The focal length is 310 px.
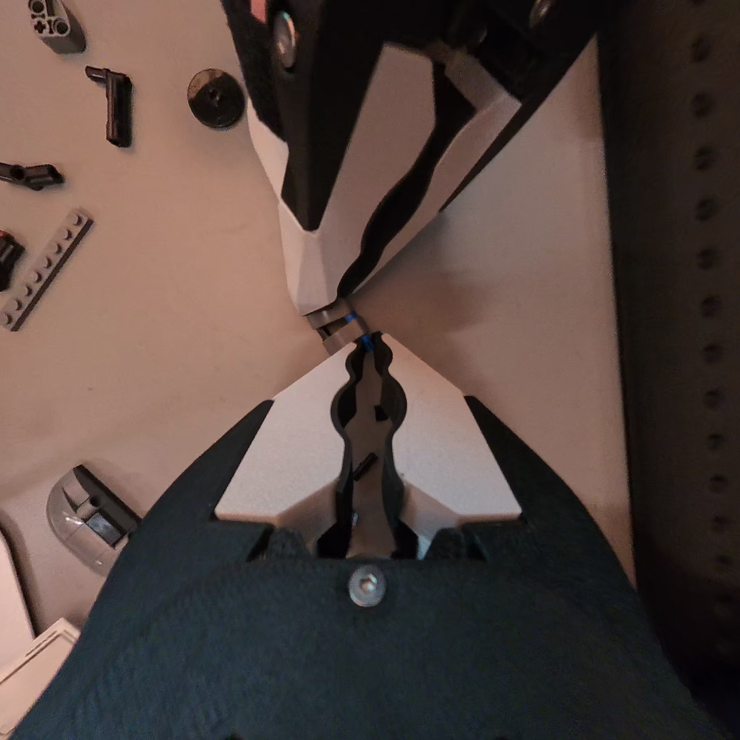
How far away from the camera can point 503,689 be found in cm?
3.9

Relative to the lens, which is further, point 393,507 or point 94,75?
point 94,75

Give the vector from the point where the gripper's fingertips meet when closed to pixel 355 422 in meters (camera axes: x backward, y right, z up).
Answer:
(-0.010, -0.008, -0.043)

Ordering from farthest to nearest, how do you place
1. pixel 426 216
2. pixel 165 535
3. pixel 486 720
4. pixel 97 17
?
pixel 97 17 > pixel 426 216 > pixel 165 535 > pixel 486 720

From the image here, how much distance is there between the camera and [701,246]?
0.141 m

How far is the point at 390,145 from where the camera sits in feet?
0.235

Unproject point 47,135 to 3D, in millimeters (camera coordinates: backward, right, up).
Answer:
(-140, -145, 106)

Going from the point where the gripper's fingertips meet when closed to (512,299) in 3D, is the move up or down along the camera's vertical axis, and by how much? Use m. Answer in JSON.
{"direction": "up", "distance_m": 0.021}

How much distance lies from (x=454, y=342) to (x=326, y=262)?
86 mm

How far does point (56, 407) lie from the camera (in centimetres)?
15.2

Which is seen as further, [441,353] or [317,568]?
[441,353]

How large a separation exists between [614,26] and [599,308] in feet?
0.413

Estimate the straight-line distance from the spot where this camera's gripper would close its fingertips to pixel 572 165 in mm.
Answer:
132

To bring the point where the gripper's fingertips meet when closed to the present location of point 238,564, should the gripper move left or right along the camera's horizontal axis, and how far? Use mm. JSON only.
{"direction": "left", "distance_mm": 24}

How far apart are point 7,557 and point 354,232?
0.229 m

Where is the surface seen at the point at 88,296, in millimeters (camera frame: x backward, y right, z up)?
(-148, -134, 35)

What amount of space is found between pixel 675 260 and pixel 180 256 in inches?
9.14

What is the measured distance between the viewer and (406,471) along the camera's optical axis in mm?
72

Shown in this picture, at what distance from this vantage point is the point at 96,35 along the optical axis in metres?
0.137

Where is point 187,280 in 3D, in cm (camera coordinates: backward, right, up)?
(-15.0, -8.8, 4.3)

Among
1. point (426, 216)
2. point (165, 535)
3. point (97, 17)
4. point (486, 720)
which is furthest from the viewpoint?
point (97, 17)

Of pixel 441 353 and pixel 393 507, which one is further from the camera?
pixel 441 353

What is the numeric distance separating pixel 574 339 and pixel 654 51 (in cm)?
12.6

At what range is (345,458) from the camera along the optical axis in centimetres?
7.5

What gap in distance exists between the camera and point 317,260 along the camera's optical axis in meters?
0.097

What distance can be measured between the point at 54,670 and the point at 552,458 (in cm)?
27.8

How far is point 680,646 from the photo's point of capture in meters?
0.168
